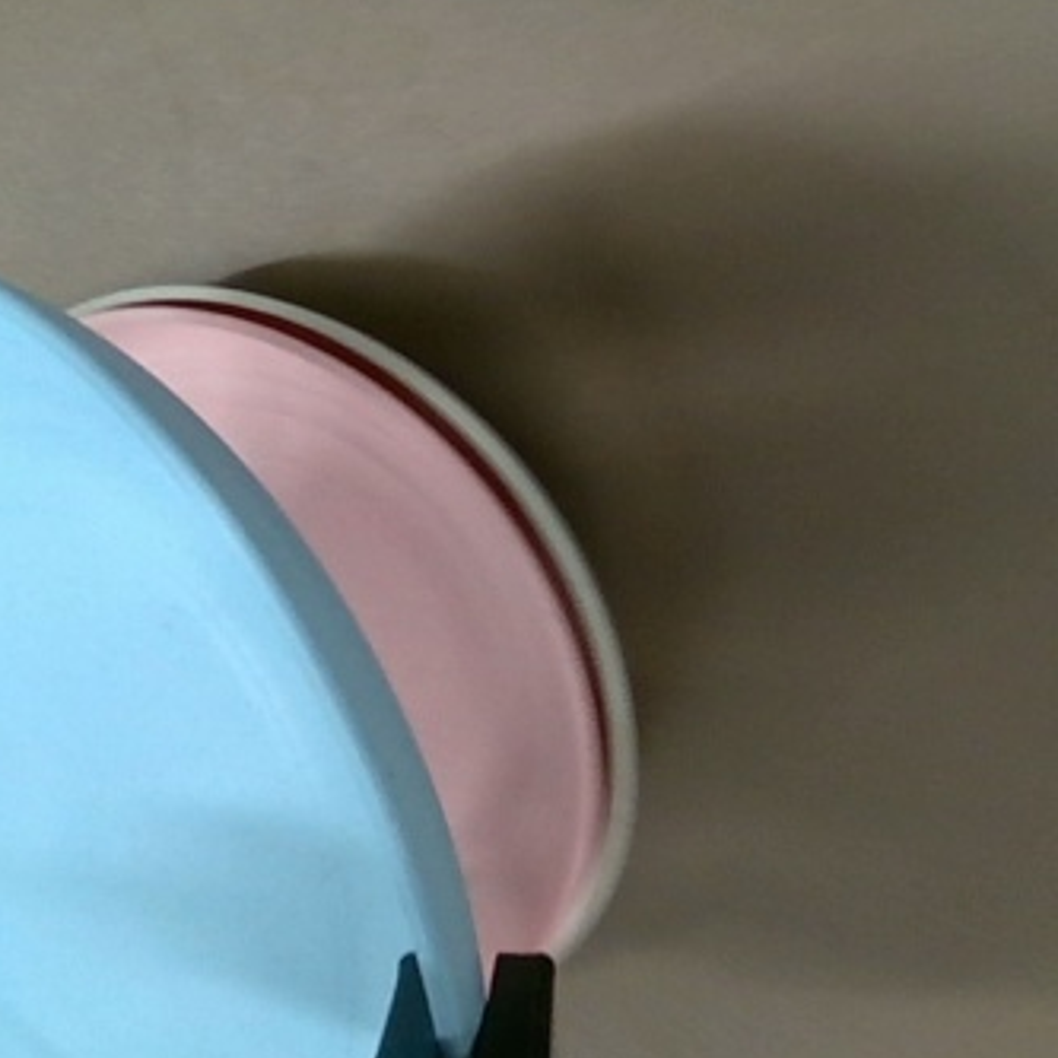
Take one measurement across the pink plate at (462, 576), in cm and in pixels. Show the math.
Physical span ≈ 15.5 cm
Edge pixels: (243, 294), (613, 883)
Apparent span = √((613 - 243)² + (883 - 294)²) = 696 px
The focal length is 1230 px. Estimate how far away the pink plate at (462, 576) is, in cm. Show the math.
Distance = focal length × physical span / apparent span = 1230 × 15.5 / 696 = 27.4 cm
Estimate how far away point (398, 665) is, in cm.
28.3
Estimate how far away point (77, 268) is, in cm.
31.0
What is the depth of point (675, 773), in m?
0.295
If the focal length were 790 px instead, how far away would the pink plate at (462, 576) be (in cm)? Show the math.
Distance = focal length × physical span / apparent span = 790 × 15.5 / 696 = 17.6 cm
